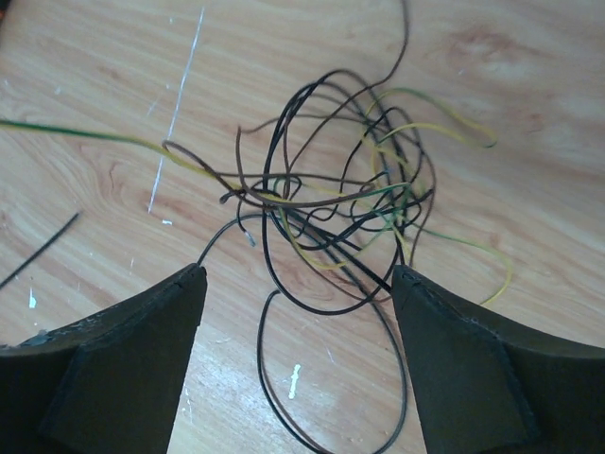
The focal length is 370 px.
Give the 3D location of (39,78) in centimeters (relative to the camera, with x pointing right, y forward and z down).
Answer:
(-24.0, 33.4, -13.4)

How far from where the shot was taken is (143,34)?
0.304m

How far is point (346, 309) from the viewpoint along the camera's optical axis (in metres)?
0.254

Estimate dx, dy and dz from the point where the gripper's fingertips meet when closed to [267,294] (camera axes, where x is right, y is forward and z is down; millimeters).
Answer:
(-17, 121, 32)

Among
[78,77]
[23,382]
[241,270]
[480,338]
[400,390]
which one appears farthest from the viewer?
[78,77]

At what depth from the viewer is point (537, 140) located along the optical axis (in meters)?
0.224

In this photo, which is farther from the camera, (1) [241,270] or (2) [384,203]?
(1) [241,270]

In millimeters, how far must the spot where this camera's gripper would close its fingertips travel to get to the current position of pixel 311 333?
127

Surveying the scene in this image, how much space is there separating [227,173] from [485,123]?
18.2 centimetres

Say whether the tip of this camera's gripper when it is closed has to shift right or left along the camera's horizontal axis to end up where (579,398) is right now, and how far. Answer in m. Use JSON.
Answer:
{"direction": "right", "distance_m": 0.047}

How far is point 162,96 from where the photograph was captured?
0.976ft

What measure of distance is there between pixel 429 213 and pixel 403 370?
10.5 cm

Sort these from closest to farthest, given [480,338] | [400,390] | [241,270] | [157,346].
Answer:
[480,338], [157,346], [400,390], [241,270]

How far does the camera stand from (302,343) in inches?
10.34

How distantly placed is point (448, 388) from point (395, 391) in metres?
0.169

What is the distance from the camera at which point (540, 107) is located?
0.224m

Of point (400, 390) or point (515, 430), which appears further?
point (400, 390)

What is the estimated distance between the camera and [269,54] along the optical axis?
273mm

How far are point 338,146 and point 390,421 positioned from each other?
0.625 feet

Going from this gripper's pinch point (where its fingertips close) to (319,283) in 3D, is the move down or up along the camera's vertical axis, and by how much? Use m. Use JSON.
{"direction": "down", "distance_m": 0.022}

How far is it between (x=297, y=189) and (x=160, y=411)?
0.185m

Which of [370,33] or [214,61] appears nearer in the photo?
[370,33]

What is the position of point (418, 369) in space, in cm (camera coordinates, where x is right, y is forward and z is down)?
(3.8, 11.6, 4.6)

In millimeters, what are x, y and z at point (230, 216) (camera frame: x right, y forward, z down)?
(-53, 280, -6)

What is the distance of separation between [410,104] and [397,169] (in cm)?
4.4

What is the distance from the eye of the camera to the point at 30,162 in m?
0.336

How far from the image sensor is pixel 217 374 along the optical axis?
0.280 meters
